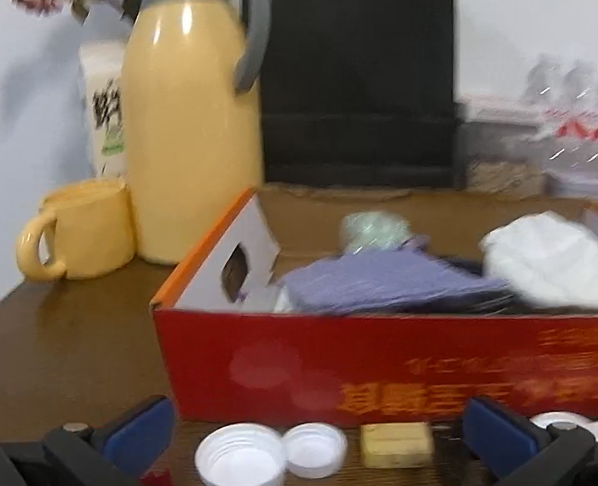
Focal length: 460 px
1. Which one is more in the foreground, the spot at (539, 241) or the spot at (217, 185)? Format: JSON
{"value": "spot at (539, 241)"}
2. Out of the spot at (35, 74) and the spot at (74, 375), which is closer in? Format: JSON
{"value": "spot at (74, 375)"}
3. Find the real distance, not the image one, between the spot at (553, 322) and the spot at (494, 47). Use inches. Format: JSON
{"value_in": 21.0}
4. The spot at (585, 257) closer than 7 in to the lens? Format: JSON
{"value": false}
5. If you measured from the camera, would the spot at (494, 47) or the spot at (553, 322) be closer? Format: JSON
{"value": "spot at (553, 322)"}
6. Please estimate how far the spot at (539, 241) lies from the spot at (585, 257). Use inches. Format: JSON
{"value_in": 1.4}
7. What's the 3D distance the spot at (217, 185) to the spot at (74, 375), in inches? Format: JSON
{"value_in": 8.3}
